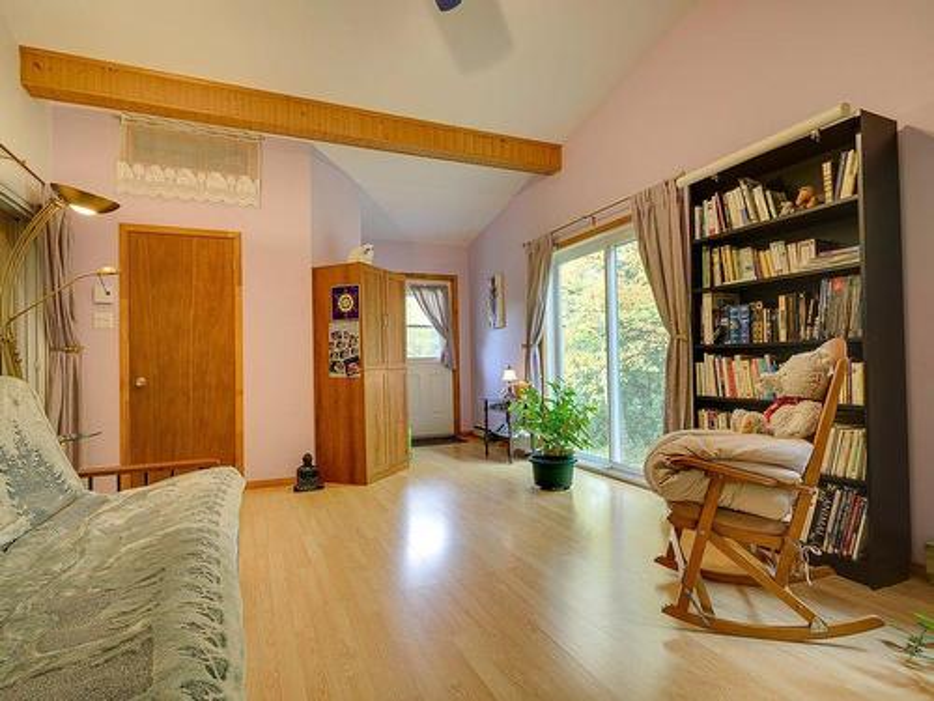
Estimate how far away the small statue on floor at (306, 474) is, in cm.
389.8
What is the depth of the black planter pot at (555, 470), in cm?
371.7
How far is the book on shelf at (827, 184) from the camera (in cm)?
227.5
